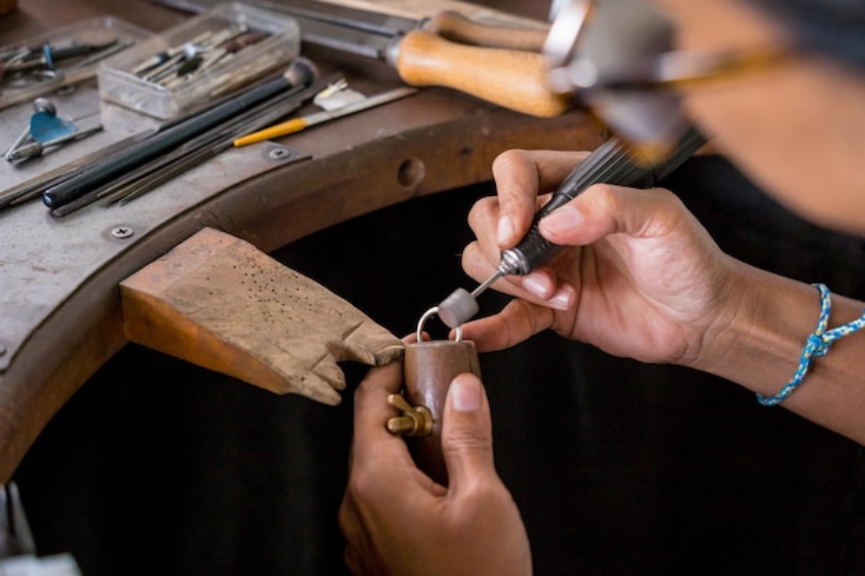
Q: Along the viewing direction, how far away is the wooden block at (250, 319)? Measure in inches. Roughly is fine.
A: 26 inches.
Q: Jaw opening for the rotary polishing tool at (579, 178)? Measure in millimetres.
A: 23 millimetres.
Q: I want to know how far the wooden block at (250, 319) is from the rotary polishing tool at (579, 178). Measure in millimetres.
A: 151 millimetres.
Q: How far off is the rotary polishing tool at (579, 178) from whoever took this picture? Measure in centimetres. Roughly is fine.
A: 70 centimetres.
